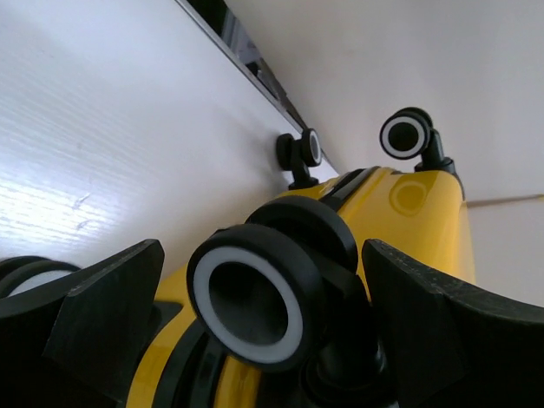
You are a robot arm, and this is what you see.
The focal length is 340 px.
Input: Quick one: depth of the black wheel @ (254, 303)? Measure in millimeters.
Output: ~121 mm
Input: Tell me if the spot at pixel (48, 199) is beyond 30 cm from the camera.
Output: no
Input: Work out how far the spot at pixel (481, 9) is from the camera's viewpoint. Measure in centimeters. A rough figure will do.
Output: ~37 cm
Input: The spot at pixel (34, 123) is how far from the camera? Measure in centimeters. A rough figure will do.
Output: ~22 cm
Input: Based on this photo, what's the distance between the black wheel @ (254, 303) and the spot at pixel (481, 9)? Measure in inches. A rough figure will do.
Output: ~17 in
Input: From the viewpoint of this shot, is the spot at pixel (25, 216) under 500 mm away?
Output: yes
